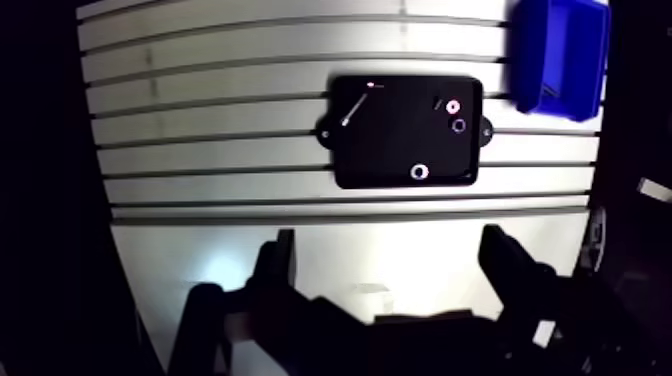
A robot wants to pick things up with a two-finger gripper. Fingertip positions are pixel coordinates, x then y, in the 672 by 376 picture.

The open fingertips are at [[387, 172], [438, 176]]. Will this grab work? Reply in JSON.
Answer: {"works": false, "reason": "too_narrow"}

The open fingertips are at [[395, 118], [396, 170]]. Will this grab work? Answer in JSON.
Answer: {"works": false, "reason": "misses"}

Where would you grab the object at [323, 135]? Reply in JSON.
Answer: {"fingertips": [[405, 191], [406, 160]]}

